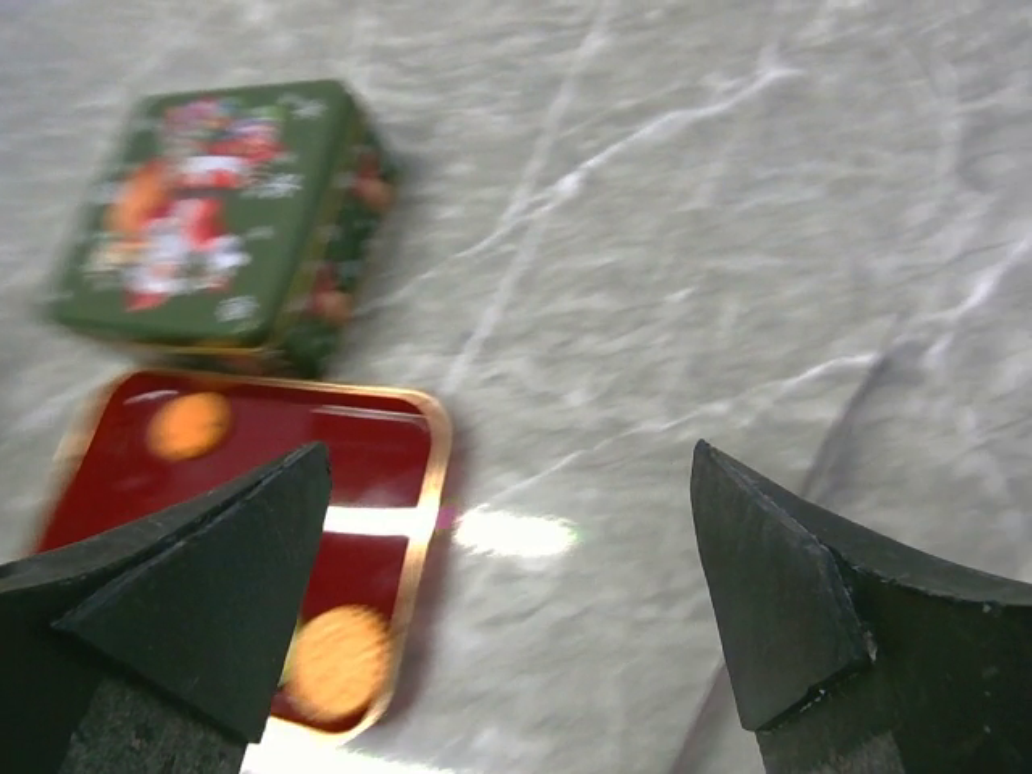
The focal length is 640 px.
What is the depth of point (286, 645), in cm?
12.7
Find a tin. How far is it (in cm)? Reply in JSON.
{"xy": [234, 210], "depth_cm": 35.2}
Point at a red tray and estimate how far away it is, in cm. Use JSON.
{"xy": [389, 436], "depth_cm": 34.2}
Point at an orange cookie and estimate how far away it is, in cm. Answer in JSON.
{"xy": [342, 649], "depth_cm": 29.3}
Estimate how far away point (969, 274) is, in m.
0.303
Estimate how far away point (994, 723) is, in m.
0.055
